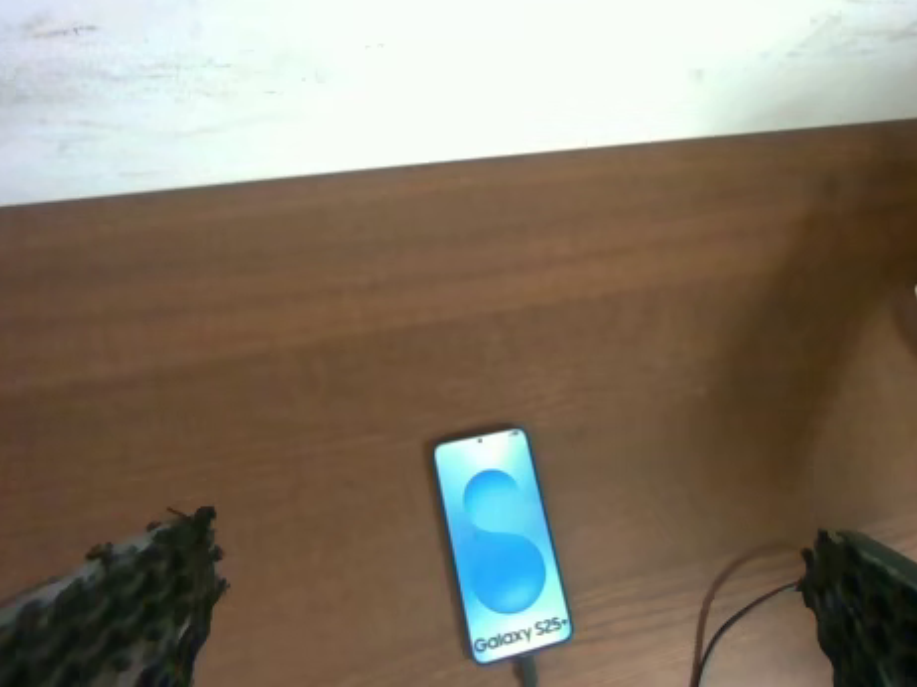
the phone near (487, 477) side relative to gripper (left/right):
Left.
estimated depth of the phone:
0.49 m.
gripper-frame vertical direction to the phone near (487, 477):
Down.
